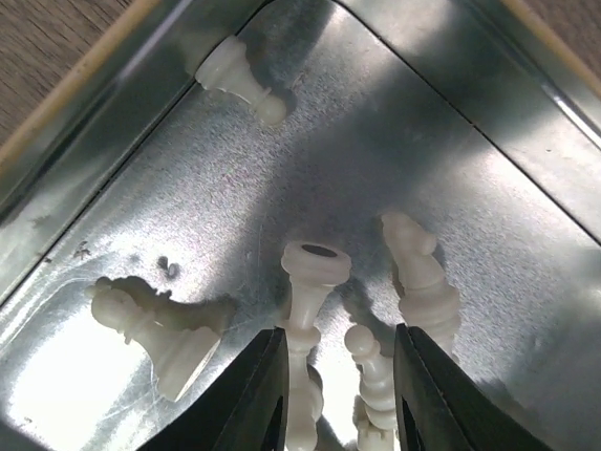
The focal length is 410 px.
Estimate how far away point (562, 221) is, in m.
0.136
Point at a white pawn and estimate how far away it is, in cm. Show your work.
Location: (224, 70)
Edge pixels: (211, 52), (281, 122)
Size in the image = sqrt((281 - 211)^2 + (122 - 52)^2) = 99 px
True size ≈ 2.6 cm
Depth = focal length * true size / size in the image = 410 * 2.6 / 99 = 10.8 cm
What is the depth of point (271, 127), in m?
0.120
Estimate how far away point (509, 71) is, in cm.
9.1
